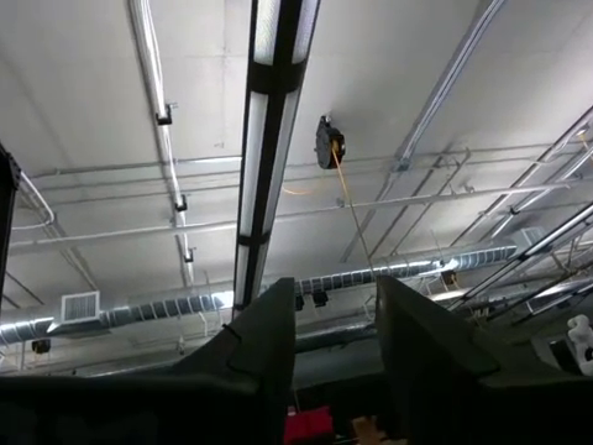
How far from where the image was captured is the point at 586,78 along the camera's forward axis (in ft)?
9.392

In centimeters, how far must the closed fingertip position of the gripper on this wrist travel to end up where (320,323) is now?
512.0

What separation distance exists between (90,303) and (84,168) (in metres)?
1.673

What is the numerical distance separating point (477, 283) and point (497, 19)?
11.127 feet

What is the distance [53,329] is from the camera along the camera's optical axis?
352.5cm

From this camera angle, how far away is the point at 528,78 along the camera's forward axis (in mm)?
2747

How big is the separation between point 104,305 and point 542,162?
168.01 inches

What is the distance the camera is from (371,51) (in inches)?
90.52

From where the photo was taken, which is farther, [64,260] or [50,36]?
[64,260]

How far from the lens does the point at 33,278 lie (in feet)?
10.747

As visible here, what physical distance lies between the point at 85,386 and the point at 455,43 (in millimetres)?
2751

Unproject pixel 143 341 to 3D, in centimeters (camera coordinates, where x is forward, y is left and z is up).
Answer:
(437.7, 168.1, -131.4)

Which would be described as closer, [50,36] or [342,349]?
[50,36]

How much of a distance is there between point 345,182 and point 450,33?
4.268ft

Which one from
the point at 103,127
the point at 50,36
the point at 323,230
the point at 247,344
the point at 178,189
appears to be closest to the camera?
the point at 247,344

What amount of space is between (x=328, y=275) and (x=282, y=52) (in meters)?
3.049

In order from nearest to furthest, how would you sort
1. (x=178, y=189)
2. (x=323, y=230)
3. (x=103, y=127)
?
(x=103, y=127)
(x=178, y=189)
(x=323, y=230)

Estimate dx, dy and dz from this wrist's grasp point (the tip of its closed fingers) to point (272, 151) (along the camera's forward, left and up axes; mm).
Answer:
(1628, 115, 327)

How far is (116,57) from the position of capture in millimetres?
1913

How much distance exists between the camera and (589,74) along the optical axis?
2.833 m

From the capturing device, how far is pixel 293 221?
3.522 meters

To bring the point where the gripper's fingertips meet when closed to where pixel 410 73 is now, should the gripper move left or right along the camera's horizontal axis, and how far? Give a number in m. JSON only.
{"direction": "right", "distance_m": 0.706}

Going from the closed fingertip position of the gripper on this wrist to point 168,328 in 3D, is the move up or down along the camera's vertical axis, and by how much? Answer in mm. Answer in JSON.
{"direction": "down", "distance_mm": 1117}

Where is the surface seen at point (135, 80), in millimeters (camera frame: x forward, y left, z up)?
(2040, 826, 724)

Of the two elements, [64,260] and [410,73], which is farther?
[64,260]

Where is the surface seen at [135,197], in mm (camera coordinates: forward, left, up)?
(2789, 1128, 177)

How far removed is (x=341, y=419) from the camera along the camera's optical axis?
447.3 cm
